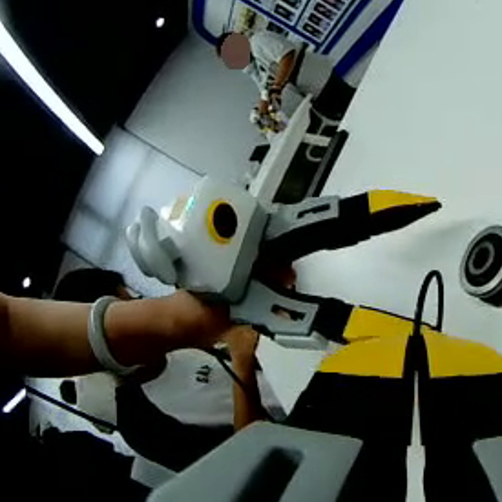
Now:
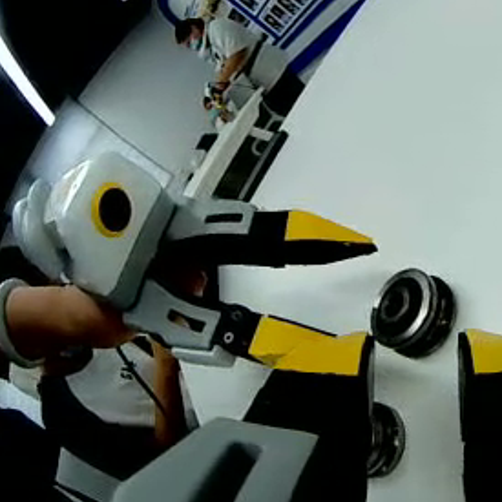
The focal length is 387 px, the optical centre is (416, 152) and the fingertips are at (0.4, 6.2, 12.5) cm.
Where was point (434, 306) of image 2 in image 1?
out of view
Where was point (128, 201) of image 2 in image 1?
[234, 212]
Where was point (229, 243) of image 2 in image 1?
[320, 230]
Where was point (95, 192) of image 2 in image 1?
[208, 208]
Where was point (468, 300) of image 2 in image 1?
out of view
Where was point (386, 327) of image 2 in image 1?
[473, 279]
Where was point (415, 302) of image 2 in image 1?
[499, 255]
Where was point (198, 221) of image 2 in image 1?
[291, 219]
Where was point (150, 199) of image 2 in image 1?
[250, 208]
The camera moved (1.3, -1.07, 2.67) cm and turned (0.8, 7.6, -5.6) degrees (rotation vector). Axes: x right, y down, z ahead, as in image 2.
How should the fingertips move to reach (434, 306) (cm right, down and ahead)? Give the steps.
Same point in image 1: out of view, so can't triangulate
Depth by eye ≈ 16.2 cm
Right of the camera ≈ 0.8 cm
Down from the camera ≈ 6.8 cm
From the fingertips = (right, down, depth) − fingertips = (0.8, 6.8, 16.2) − (0.4, 6.2, 12.5) = (0.4, 0.6, 3.7) cm
Between the fingers? no
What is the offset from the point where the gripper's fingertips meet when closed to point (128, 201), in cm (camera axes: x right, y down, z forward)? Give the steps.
Same point in image 1: (234, 212)
Lens distortion: too large to triangulate
Depth by eye ≈ 15.5 cm
Right of the camera ≈ -14.5 cm
Down from the camera ≈ 2.5 cm
From the fingertips = (right, down, depth) − fingertips = (-14.5, 2.5, 15.5) − (0.4, 6.2, 12.5) = (-14.9, -3.7, 3.0) cm
Between the fingers? no
